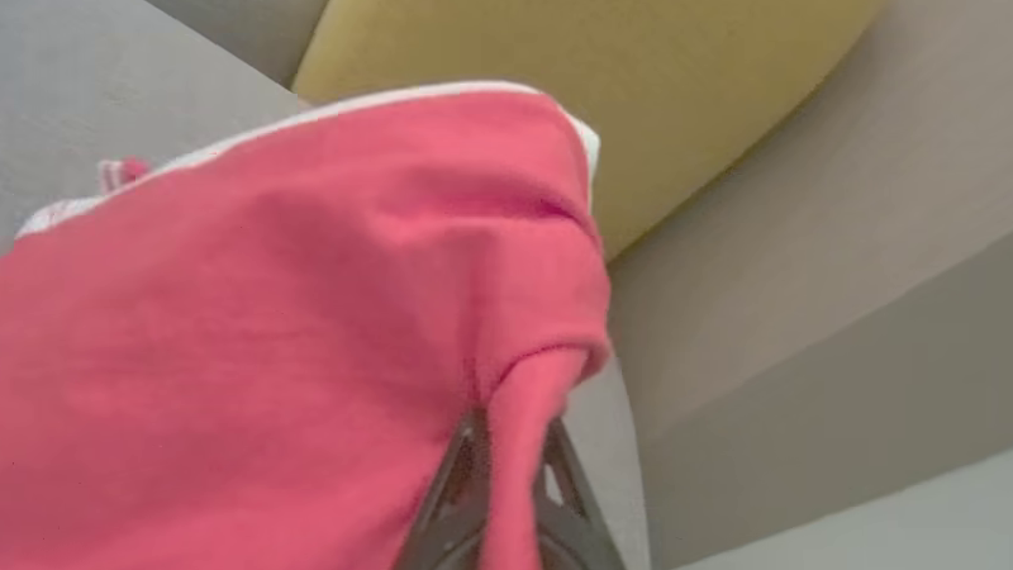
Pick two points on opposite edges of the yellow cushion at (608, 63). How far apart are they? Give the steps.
Actual span ≈ 39.2 cm
Endpoints: (302, 63), (835, 63)
Span in the image = 835 − 302 = 533 px
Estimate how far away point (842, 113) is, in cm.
45.8
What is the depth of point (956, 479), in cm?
52.1
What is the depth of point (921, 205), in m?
0.376
